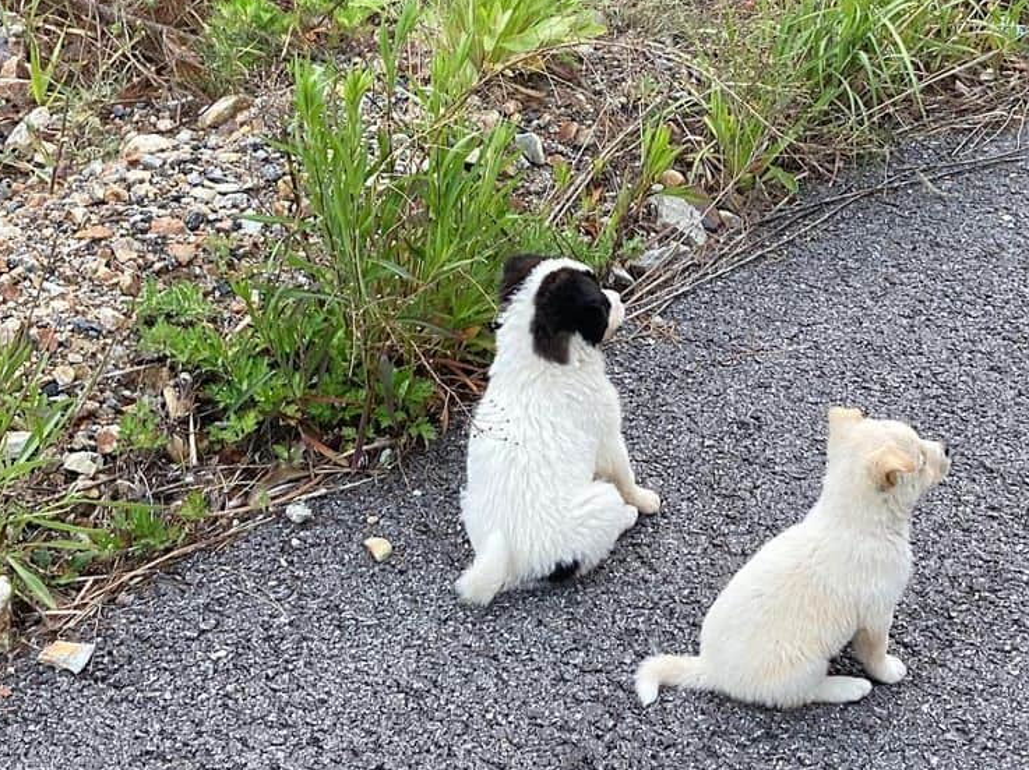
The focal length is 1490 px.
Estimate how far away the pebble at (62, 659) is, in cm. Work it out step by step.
Opposite edges: (38, 654), (91, 660)
Actual size ≈ 9.4 cm
Size in pixels = √((91 − 38)² + (660 − 654)²) = 53 px
Depth = focal length × actual size ÷ size in pixels = 1490 × 9.4 ÷ 53 = 264.3 cm
